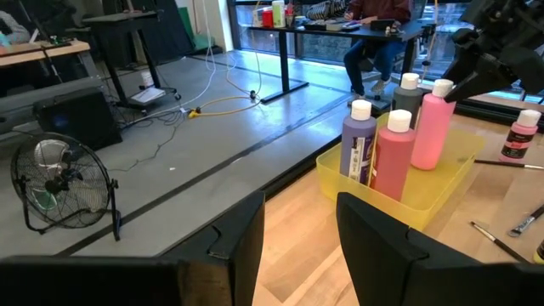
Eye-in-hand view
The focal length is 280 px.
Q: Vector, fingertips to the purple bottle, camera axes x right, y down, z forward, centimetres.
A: (11.4, -6.6, 29.0)
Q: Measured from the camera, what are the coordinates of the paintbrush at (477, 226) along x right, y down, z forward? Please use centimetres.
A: (29.6, 10.3, 39.7)
